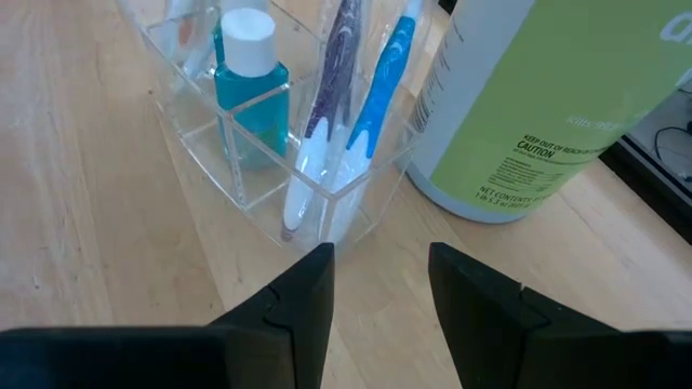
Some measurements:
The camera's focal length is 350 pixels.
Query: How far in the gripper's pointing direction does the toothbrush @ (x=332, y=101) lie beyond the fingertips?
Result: 6.6 cm
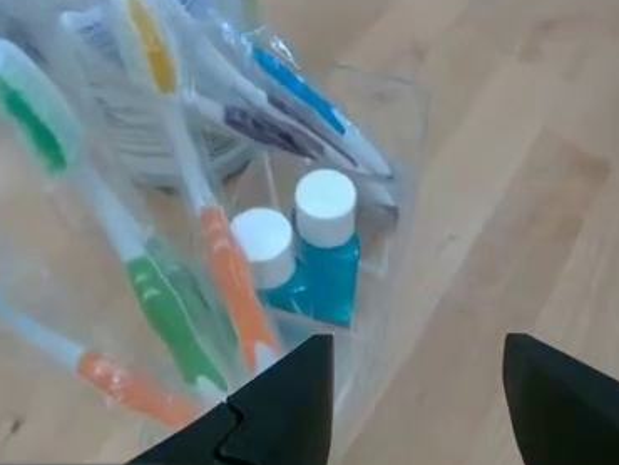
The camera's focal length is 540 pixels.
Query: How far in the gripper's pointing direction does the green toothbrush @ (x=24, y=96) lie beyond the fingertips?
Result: 2.7 cm
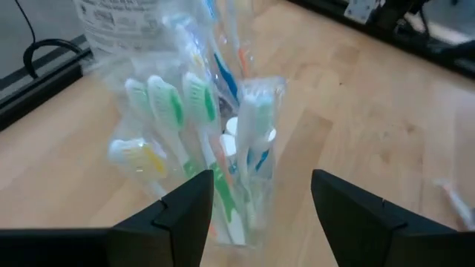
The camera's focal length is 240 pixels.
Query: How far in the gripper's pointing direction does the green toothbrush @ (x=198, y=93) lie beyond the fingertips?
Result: 3.2 cm
